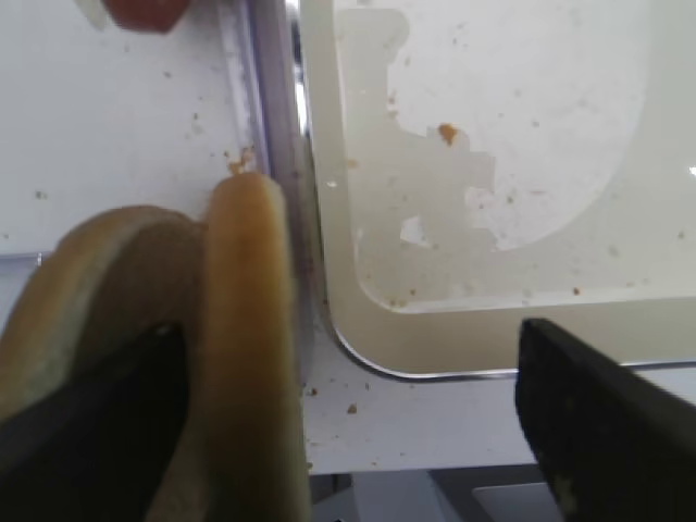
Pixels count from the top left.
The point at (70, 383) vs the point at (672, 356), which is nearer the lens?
The point at (70, 383).
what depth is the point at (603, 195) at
Roughly 6.6 in.
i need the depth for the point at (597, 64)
Roughly 6.1 in.
